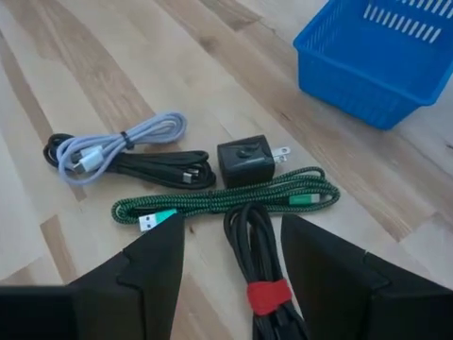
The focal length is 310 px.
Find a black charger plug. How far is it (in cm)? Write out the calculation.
Position in the image: (248, 159)
Edges: (220, 167), (289, 153)
Apparent size = √((289 - 220)² + (167 - 153)²) = 70 px
True size ≈ 5.6 cm
Distance from the camera = focal length · true size / apparent size = 310 · 5.6 / 70 = 24.8 cm
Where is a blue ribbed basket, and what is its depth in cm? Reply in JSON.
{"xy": [380, 47], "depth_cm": 31.9}
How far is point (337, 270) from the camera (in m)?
0.070
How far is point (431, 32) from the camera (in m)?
0.304
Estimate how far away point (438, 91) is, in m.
0.217
